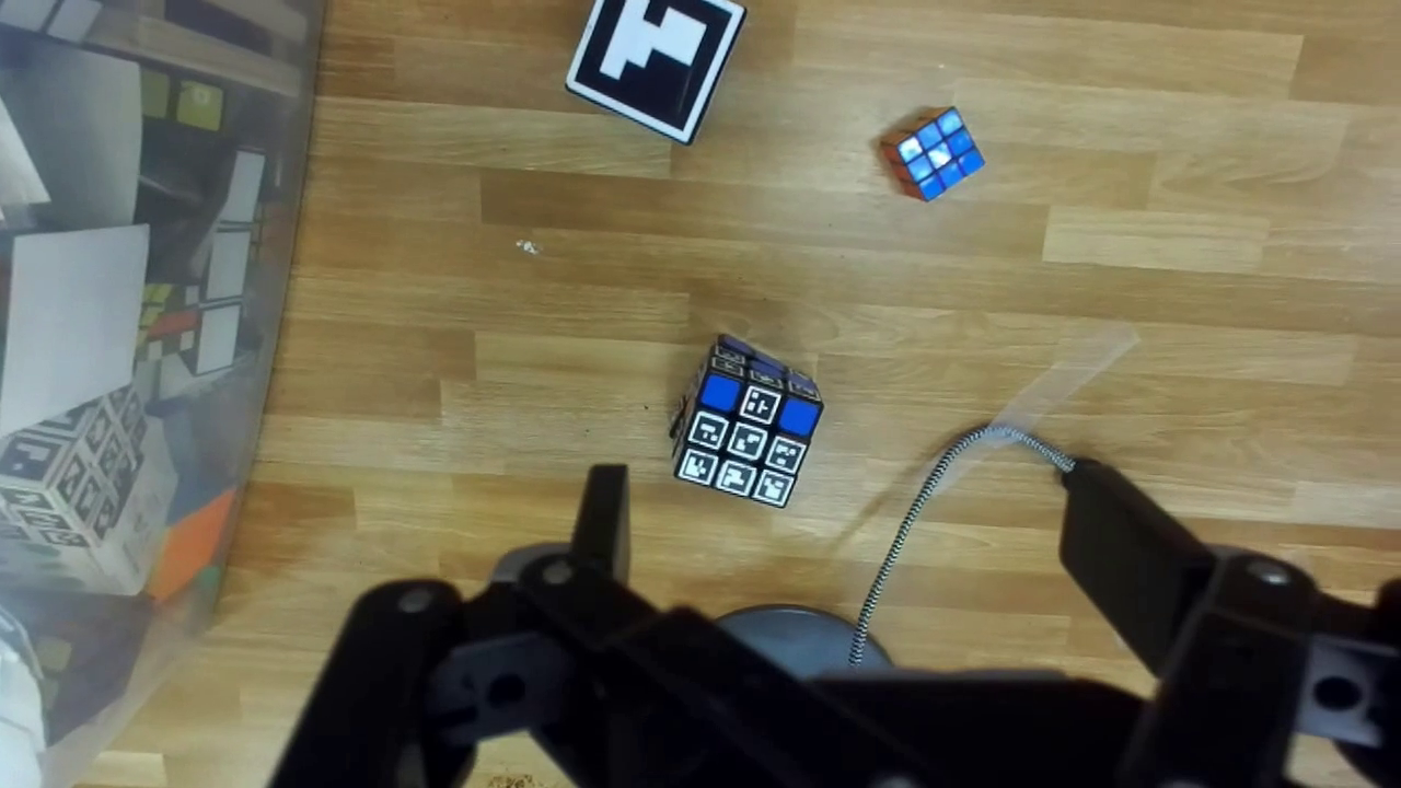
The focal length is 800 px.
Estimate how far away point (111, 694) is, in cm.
37.1
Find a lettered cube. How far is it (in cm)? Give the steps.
Position in the image: (751, 403)
Edge pixels: (720, 490), (768, 356)
Size in pixels = √((768 - 720)² + (490 - 356)²) = 142 px
Actual size ≈ 7.1 cm
Distance = focal length × actual size / size in pixels = 800 × 7.1 / 142 = 40.0 cm
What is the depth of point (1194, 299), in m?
0.405
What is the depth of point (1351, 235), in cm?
39.4
